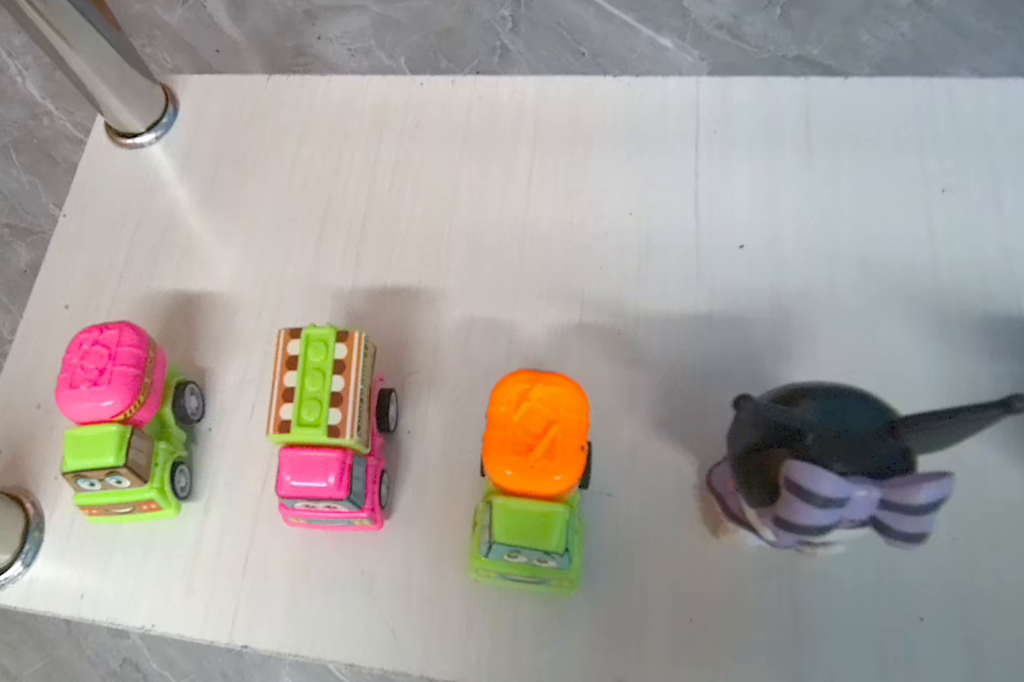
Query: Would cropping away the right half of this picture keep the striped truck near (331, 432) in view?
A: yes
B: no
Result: A
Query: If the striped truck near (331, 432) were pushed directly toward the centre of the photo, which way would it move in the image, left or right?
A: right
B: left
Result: A
